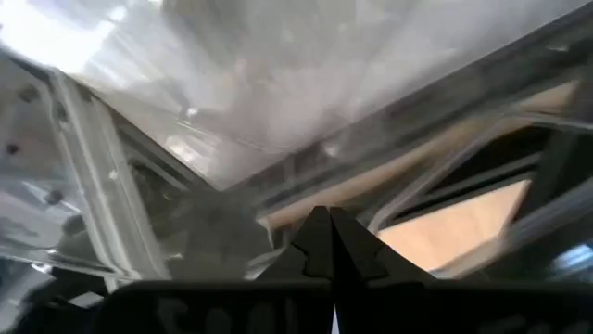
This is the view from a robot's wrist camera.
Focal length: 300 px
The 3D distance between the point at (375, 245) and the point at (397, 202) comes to 12.2 centimetres.
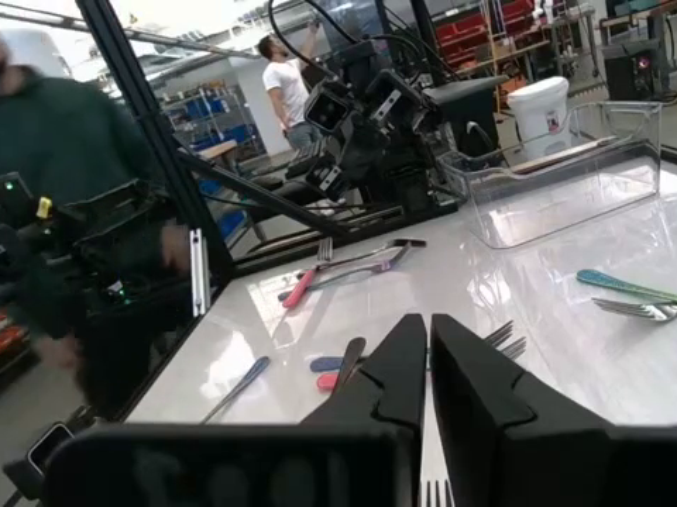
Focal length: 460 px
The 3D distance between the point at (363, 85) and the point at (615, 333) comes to 46.7 centimetres.
